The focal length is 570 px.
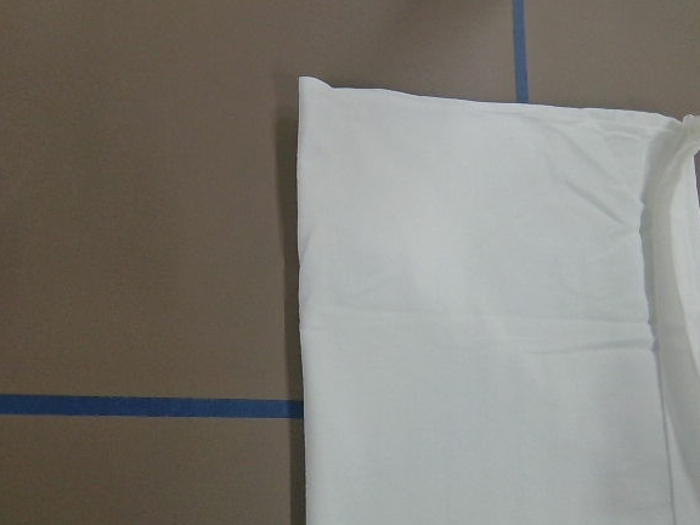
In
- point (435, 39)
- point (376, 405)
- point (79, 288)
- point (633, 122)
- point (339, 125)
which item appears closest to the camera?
point (79, 288)

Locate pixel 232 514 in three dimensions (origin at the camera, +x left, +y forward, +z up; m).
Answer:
(0.063, 0.302, -0.135)

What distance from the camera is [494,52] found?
41.2 centimetres

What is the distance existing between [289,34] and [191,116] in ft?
0.289

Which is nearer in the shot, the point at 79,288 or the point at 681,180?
the point at 79,288

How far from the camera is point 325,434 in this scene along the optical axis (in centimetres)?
31.9

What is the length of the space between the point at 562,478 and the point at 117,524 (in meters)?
0.260

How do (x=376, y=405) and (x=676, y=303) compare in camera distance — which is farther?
(x=676, y=303)

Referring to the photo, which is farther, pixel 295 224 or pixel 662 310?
pixel 662 310

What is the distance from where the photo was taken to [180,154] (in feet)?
1.092

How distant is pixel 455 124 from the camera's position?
0.386 m

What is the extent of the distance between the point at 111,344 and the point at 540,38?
14.41 inches

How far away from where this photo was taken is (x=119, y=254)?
31.2 centimetres

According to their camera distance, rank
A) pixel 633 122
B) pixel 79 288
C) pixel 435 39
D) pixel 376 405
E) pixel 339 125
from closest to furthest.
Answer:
pixel 79 288 → pixel 376 405 → pixel 339 125 → pixel 435 39 → pixel 633 122

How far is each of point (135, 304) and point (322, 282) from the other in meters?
0.106

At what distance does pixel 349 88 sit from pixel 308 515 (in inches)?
10.38

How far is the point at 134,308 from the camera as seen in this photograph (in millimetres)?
309

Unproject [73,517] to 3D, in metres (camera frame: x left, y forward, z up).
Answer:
(0.139, 0.281, -0.128)

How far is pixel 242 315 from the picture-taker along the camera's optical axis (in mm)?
325

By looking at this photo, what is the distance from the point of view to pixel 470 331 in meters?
0.358

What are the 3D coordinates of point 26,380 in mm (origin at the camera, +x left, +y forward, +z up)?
(167, 287, -61)

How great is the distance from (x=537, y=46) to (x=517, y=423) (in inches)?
10.72

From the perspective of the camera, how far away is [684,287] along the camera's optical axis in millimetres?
415
